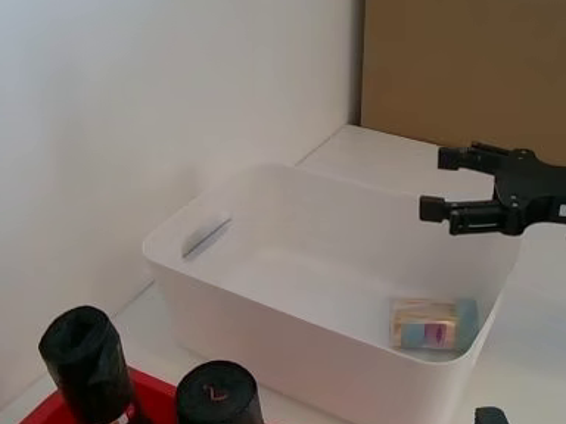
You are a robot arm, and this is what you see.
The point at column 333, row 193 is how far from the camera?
23.8 in from the camera.
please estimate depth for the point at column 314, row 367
Close to 18.0 in.
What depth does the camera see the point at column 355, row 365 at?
Estimated at 16.8 in.
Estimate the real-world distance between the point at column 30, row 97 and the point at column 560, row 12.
I get 24.8 in.
